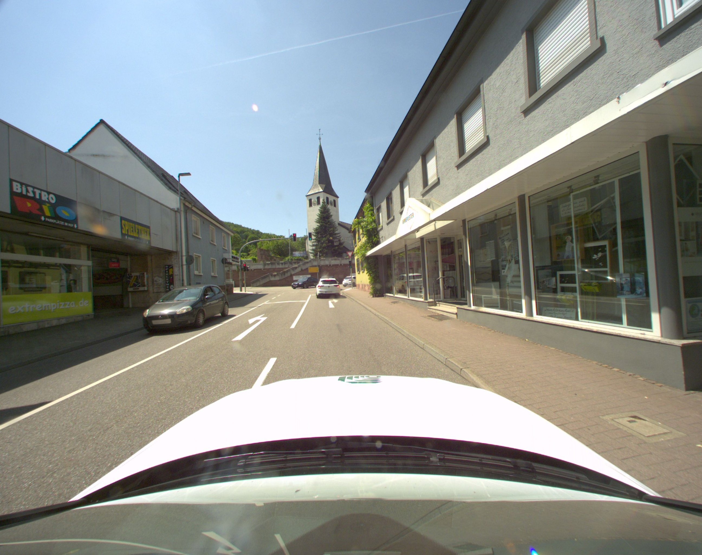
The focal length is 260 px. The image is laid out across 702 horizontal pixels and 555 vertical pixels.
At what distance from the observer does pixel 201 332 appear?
815 centimetres

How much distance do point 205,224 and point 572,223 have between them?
2287 cm

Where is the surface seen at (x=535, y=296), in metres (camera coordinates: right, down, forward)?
(4.00, 0.44, 5.84)

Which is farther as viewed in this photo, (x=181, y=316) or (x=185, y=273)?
(x=185, y=273)

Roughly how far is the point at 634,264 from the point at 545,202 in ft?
9.41

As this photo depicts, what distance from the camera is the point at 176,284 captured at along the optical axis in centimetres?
1598

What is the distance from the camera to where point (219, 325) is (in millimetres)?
9307

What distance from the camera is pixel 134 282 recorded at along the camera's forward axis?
1493 centimetres

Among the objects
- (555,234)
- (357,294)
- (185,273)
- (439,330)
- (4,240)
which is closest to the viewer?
(555,234)

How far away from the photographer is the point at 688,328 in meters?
3.28

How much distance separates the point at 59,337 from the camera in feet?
26.3

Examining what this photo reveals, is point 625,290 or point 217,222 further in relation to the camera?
point 217,222

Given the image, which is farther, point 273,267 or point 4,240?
point 273,267

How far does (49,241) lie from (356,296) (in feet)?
48.4

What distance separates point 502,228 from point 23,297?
15141mm

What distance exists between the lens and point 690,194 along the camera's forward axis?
3.56 m

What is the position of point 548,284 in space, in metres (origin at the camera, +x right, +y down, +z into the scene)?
(3.83, 0.16, 5.22)

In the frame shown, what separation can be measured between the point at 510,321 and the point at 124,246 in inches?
633

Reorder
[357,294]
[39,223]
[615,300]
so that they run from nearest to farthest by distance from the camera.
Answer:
[615,300] < [39,223] < [357,294]

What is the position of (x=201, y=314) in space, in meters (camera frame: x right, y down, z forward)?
(-5.49, 1.34, 9.34)

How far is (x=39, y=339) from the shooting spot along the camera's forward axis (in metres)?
7.70

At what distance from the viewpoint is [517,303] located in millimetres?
5843

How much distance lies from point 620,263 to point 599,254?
3.30 ft
